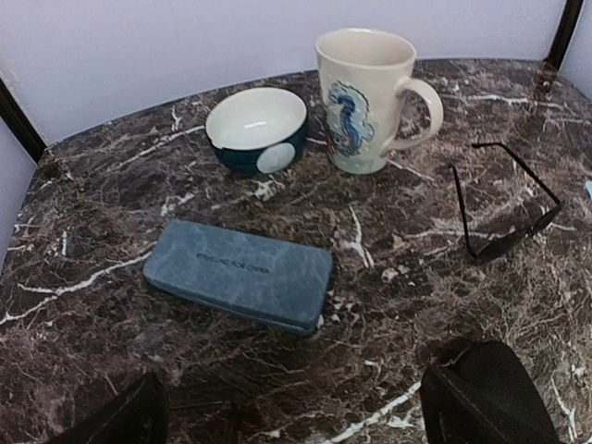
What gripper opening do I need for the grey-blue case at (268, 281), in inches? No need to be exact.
Approx. 3 inches.
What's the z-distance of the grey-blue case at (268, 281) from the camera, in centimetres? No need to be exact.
Approx. 25 centimetres.
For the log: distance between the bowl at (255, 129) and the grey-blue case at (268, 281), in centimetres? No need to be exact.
Approx. 18 centimetres.
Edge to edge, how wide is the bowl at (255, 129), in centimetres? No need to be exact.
Approx. 11 centimetres.
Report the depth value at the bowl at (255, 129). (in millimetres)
Approx. 348 millimetres.
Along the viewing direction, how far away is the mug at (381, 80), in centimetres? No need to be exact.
Approx. 24 centimetres.
